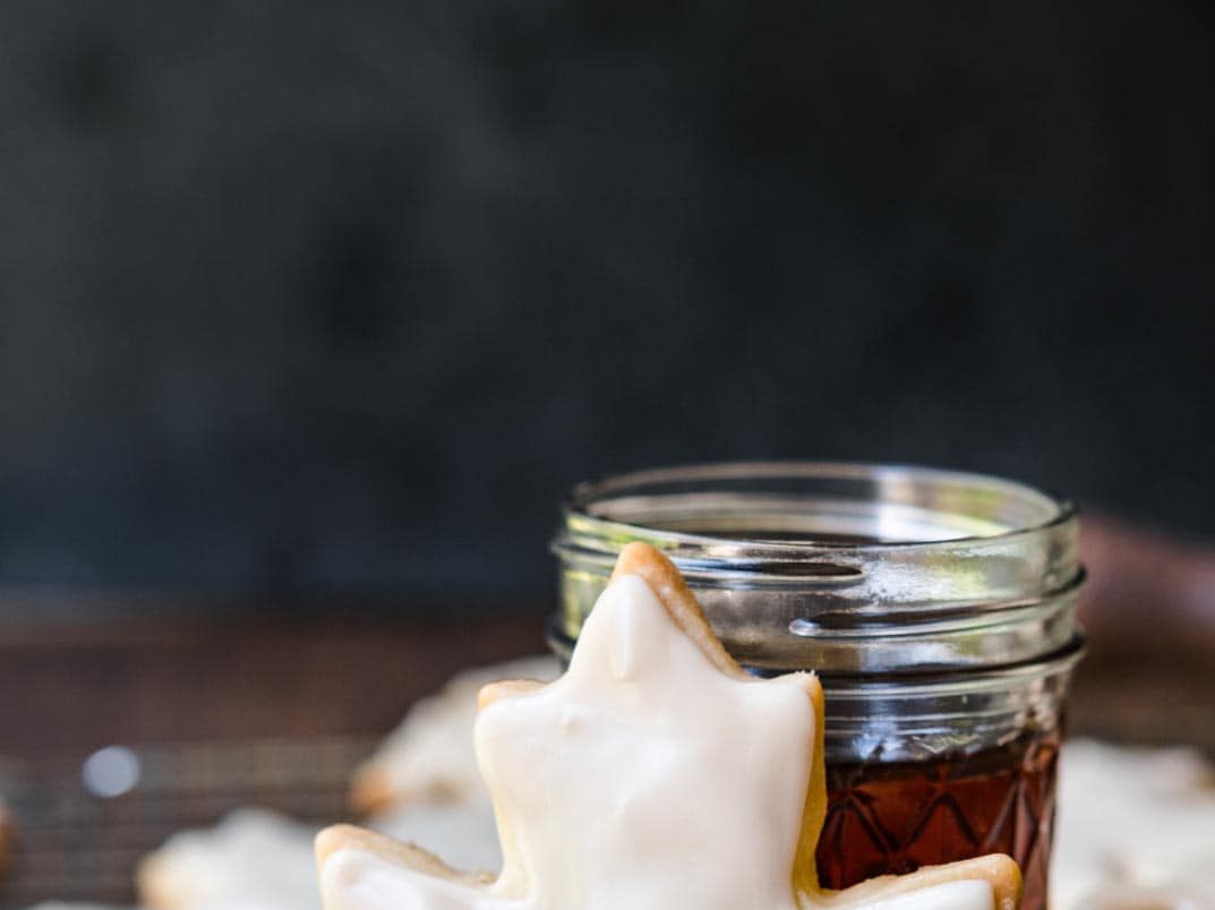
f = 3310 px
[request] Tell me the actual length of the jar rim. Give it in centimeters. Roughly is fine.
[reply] 7 centimetres
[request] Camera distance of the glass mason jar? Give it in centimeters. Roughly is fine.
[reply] 42 centimetres
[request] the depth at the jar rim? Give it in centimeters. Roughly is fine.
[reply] 47 centimetres
